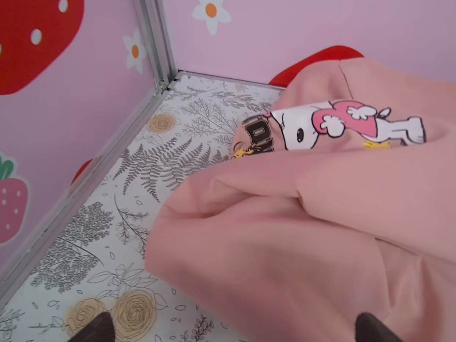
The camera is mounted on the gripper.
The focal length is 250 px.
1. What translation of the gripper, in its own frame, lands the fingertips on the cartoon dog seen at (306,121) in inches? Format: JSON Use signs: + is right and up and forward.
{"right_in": 2.9, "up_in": 1.2, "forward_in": 7.3}
